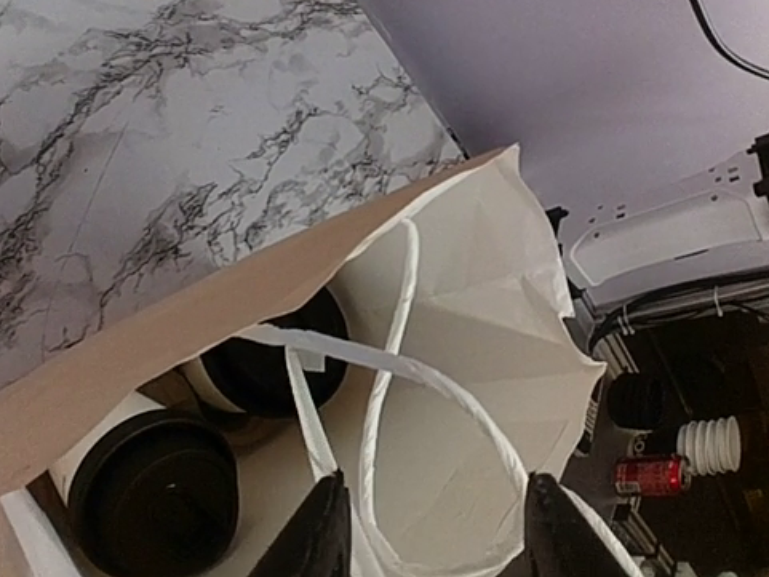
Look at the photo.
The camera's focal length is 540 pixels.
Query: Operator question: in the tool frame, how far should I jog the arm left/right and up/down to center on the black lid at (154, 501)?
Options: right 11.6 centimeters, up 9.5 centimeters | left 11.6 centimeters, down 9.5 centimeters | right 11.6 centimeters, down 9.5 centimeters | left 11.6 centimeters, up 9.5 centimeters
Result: left 11.6 centimeters, down 9.5 centimeters
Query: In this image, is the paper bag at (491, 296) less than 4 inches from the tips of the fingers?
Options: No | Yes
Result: No
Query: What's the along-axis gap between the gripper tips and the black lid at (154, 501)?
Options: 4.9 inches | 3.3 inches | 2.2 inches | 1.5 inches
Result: 2.2 inches
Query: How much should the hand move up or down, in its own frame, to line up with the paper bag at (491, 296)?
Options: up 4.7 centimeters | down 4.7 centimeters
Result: down 4.7 centimeters
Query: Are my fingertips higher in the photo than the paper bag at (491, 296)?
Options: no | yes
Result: no
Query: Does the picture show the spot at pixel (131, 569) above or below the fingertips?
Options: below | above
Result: below
